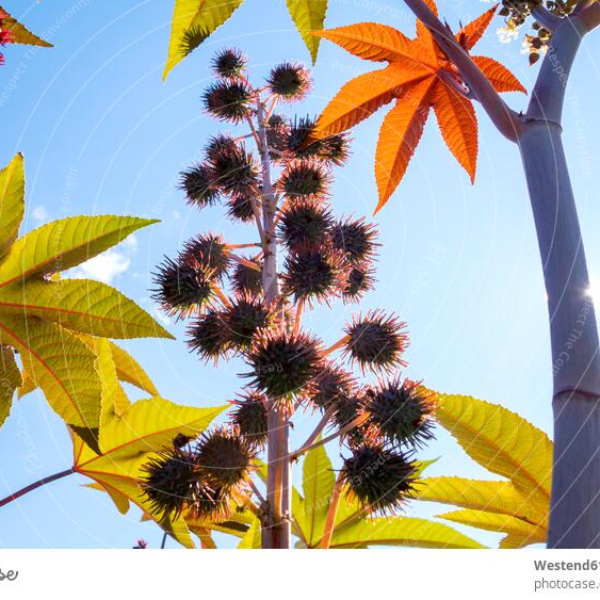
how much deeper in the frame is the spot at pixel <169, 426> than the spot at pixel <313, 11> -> 2.7 in
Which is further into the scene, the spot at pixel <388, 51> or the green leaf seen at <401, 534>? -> the green leaf seen at <401, 534>
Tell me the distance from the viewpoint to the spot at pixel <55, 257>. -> 17.6 in
